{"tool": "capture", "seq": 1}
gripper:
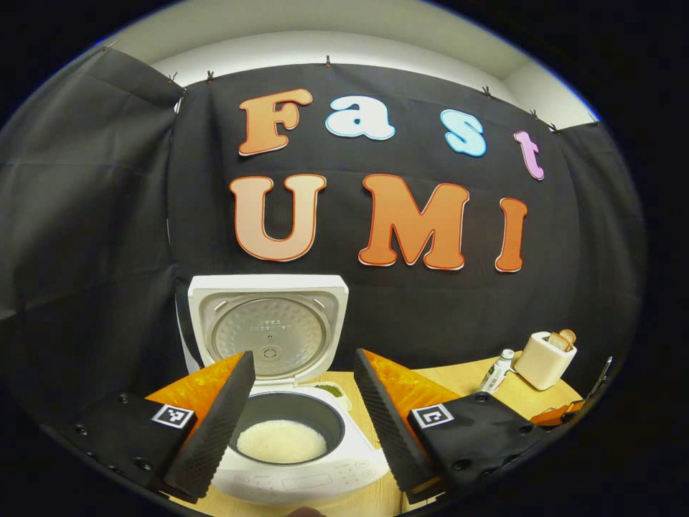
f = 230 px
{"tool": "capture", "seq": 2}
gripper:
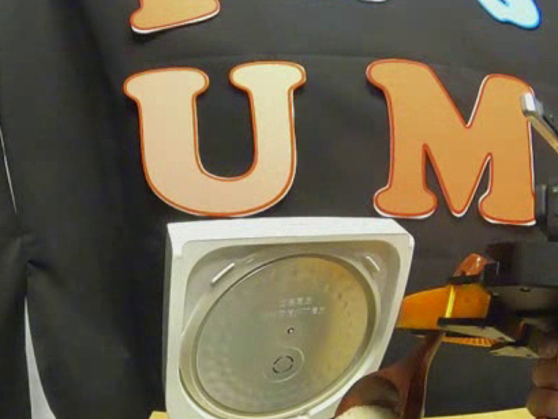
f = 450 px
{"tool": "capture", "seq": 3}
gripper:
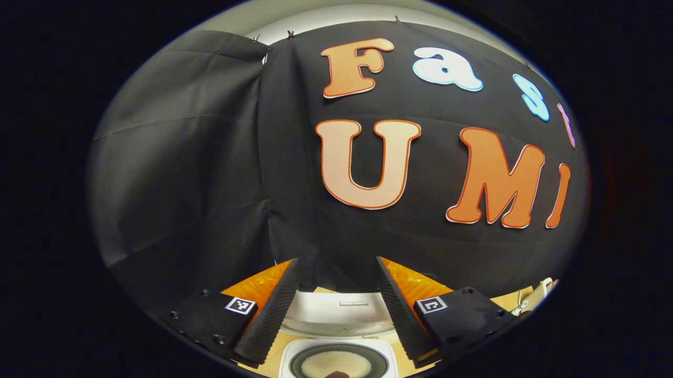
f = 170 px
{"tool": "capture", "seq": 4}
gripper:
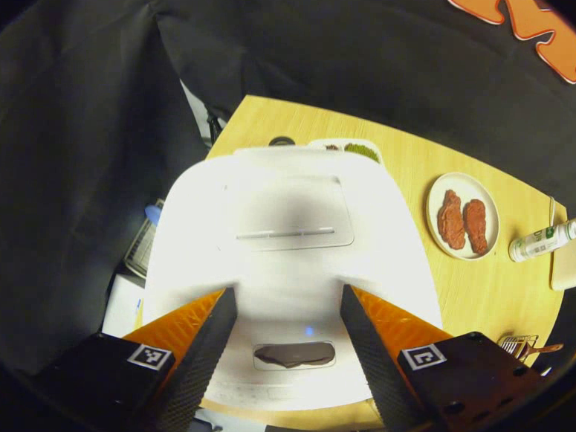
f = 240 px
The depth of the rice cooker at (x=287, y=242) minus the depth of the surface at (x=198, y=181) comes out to -3.0 cm.
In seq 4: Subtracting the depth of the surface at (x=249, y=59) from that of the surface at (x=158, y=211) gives 32.2 cm.
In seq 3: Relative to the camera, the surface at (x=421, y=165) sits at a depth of 40.8 cm.
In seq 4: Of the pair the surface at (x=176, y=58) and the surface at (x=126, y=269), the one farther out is the surface at (x=126, y=269).
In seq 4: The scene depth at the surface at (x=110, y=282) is 69.9 cm.
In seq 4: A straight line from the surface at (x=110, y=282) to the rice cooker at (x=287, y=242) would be 89.0 cm long.
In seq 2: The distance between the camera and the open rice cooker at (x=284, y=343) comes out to 39.6 cm.
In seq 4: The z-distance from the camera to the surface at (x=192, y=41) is 48.0 cm.
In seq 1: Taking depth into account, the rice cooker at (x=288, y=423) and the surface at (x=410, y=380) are 41.1 cm apart.
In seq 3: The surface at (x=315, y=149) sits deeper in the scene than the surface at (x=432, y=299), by 53.5 cm.
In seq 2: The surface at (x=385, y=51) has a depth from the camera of 75.1 cm.
